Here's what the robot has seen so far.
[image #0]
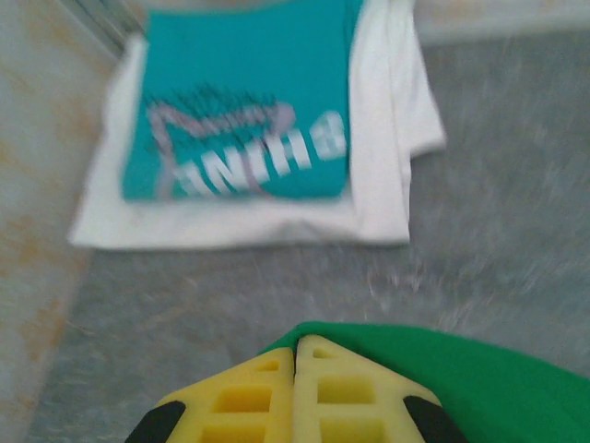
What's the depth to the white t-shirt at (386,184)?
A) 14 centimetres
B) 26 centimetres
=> B
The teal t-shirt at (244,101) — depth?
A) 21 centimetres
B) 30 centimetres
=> B
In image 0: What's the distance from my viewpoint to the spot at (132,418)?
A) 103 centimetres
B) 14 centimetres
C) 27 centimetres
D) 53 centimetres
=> C
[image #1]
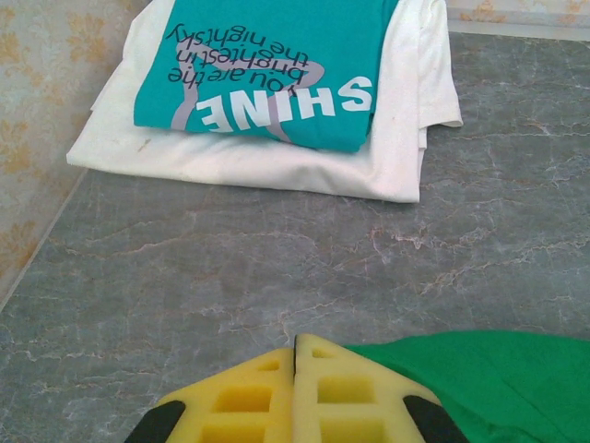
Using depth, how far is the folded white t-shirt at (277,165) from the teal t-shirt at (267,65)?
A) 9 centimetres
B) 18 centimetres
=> A
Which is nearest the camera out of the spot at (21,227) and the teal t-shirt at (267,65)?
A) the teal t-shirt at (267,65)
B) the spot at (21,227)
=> A
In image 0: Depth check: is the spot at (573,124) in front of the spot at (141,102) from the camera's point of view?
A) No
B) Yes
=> B
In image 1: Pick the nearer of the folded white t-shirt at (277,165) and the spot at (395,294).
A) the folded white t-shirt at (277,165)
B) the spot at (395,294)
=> B
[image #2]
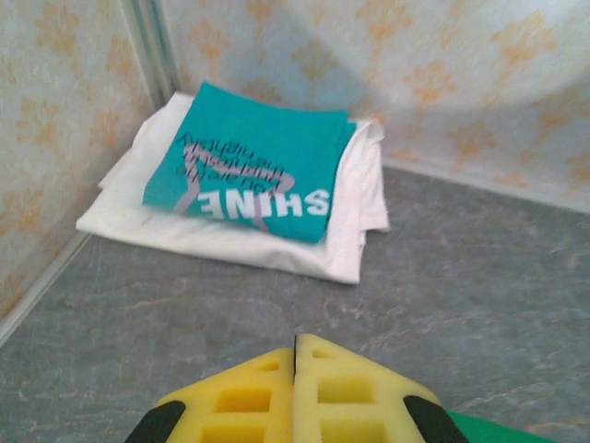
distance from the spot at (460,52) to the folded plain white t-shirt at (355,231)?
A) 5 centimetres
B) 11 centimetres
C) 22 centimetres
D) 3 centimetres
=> C
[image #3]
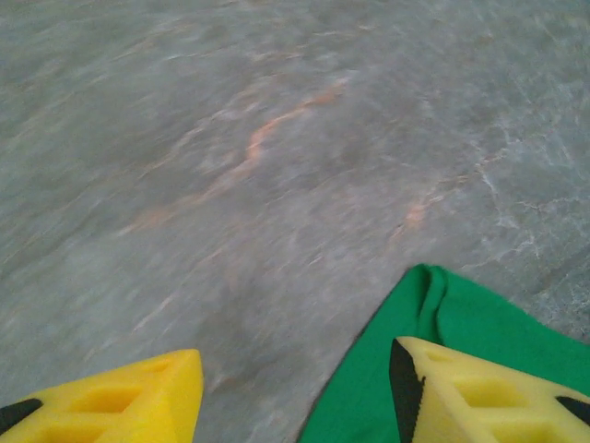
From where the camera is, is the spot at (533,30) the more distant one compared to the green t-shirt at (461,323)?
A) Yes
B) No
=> A
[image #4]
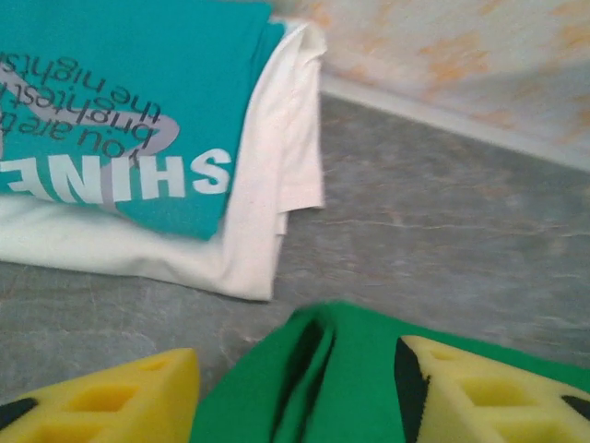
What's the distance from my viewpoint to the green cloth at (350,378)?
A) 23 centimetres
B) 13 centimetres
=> A
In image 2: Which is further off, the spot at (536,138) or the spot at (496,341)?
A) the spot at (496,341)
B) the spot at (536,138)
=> B
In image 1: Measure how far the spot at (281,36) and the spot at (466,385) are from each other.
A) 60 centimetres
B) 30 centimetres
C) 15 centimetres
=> B
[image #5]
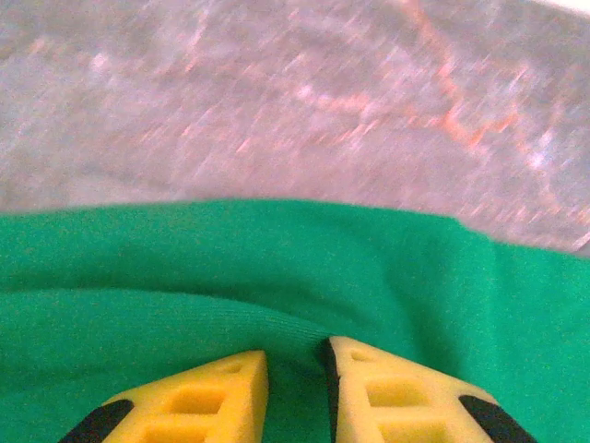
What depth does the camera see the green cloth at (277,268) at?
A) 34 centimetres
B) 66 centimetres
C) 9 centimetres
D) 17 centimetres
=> C
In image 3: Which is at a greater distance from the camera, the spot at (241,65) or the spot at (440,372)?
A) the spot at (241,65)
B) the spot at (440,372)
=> A
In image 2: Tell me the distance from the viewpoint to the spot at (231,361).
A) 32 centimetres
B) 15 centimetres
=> A
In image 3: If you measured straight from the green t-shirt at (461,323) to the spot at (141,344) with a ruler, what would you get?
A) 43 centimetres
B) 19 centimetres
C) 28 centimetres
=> B
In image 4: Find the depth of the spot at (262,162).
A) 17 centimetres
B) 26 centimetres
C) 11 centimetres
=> B
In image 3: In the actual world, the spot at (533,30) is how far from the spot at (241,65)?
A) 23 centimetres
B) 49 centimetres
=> A
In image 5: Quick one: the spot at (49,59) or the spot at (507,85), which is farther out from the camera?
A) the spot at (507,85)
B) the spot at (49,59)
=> A
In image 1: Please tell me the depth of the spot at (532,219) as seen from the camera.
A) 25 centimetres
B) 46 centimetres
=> A
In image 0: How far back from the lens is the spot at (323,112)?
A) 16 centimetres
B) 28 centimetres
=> B
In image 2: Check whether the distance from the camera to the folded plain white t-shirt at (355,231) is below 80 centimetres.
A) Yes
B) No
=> A
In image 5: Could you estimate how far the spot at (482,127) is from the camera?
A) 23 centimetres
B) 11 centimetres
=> B
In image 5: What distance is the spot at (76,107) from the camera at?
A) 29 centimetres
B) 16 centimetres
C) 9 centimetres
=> C
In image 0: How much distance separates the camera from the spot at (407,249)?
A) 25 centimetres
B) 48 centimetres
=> A
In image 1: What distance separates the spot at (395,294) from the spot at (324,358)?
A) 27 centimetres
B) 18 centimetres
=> B
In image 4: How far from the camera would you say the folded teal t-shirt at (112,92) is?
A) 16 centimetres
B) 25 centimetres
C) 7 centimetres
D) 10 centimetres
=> B
